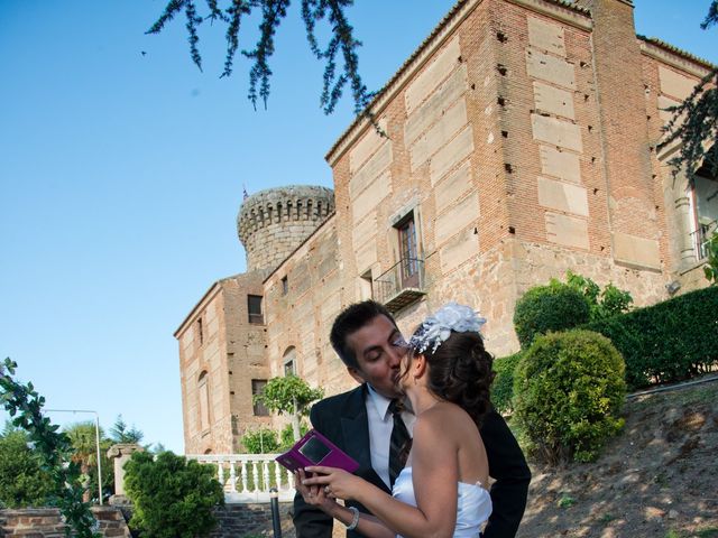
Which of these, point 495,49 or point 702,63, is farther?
point 702,63

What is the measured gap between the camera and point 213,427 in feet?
104

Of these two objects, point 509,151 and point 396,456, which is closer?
point 396,456

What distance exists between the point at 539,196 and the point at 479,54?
334 cm

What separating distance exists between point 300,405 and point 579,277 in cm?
1082

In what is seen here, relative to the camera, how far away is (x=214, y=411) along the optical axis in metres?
31.6

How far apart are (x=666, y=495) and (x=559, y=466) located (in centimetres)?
216

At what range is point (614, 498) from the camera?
913 cm

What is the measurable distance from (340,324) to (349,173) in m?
21.0

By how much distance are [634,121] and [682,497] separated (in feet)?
42.4

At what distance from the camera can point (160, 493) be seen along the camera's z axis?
14.4 meters

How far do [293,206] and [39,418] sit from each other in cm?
2916

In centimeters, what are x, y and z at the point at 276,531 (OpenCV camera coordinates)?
(-76, 244, 818)

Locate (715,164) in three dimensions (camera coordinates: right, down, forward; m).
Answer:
(2.33, -0.69, 5.77)

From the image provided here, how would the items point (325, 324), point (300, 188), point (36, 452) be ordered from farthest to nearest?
point (300, 188) → point (325, 324) → point (36, 452)

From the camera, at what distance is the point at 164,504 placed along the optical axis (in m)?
14.4

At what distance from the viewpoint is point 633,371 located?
1217 cm

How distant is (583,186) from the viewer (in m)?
18.6

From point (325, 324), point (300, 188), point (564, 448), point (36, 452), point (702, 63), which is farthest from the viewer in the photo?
point (300, 188)

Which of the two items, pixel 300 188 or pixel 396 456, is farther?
pixel 300 188

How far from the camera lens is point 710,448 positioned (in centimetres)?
918

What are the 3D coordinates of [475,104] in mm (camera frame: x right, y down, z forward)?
(2456, -3477, 18672)

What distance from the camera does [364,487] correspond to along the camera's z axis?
271 cm
